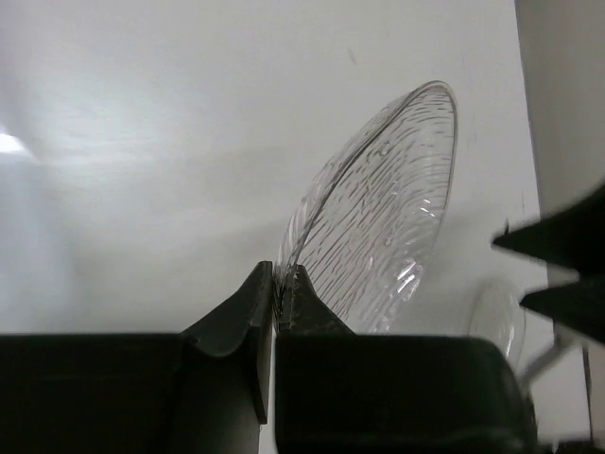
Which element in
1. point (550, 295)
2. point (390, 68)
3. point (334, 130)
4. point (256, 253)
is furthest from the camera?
point (390, 68)

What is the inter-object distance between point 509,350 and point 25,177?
65.4 centimetres

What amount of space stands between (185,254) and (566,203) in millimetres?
709

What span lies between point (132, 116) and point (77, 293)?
0.138 metres

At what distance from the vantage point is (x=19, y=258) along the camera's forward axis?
0.245 metres

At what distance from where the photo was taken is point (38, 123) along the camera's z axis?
9.86 inches

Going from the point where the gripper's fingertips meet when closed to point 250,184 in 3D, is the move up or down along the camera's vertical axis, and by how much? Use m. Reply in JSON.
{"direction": "up", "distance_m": 0.058}

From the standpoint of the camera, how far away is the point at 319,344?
33mm

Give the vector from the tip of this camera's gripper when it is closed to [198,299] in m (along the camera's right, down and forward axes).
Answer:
(-0.075, 0.041, 0.162)

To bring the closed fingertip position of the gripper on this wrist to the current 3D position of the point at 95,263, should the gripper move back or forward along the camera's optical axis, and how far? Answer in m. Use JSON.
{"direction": "forward", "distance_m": 0.120}

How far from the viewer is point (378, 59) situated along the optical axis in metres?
0.427

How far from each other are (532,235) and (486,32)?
391 mm

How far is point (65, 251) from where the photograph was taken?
0.850 ft

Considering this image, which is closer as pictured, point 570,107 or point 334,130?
point 334,130

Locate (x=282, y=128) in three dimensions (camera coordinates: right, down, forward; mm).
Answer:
(-13, -98, 357)

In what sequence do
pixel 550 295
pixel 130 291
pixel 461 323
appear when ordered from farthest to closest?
pixel 461 323, pixel 130 291, pixel 550 295

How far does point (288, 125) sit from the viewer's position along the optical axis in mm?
361

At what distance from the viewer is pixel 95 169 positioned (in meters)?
0.269

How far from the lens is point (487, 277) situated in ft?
1.780

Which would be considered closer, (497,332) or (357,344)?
(357,344)

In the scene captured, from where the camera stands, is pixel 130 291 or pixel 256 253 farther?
pixel 256 253

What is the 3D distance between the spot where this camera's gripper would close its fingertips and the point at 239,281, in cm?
19.0

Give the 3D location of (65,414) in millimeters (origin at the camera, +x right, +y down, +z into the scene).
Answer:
(-19, 15, 30)

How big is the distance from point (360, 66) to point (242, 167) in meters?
0.191

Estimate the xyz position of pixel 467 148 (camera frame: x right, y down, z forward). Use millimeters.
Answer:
(243, -116, 521)

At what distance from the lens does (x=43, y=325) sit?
0.252m

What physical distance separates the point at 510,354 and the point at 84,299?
1.985 ft
